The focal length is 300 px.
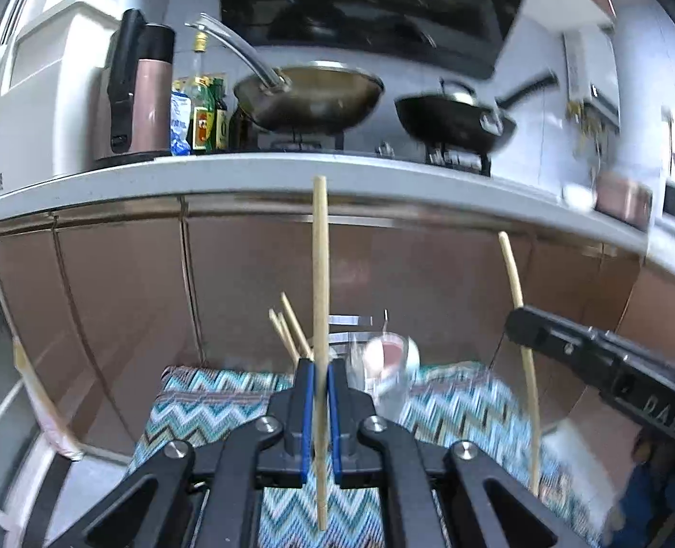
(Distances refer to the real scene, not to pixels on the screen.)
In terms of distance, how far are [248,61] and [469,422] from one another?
2.166ft

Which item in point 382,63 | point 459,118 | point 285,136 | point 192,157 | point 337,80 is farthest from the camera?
point 382,63

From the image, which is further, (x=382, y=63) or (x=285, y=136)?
(x=382, y=63)

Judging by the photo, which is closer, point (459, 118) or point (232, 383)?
point (232, 383)

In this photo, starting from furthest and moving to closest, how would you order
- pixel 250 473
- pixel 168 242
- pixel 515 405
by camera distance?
pixel 515 405, pixel 168 242, pixel 250 473

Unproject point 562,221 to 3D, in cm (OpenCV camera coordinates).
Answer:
(41.7, -10.2, 42.2)

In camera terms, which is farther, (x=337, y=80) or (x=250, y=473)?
(x=337, y=80)

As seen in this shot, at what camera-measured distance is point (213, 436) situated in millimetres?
326

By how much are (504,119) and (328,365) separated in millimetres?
655

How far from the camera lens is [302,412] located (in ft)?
0.28

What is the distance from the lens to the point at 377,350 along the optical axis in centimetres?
30.7

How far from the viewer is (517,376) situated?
23.33 inches

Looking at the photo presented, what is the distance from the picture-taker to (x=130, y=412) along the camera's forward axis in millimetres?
477

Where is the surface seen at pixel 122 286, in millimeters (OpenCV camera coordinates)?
(-336, 15, 372)

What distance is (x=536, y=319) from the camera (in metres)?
0.12

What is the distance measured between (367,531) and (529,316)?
0.29m

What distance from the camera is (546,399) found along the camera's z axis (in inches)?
26.88

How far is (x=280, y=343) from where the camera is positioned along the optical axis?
1.472ft

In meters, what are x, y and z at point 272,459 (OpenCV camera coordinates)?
(-0.017, 0.050, 0.067)

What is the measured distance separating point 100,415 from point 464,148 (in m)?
1.09

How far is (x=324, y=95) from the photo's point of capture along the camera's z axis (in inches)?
19.09

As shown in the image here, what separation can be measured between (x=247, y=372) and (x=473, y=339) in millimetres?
420

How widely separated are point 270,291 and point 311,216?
0.12 meters
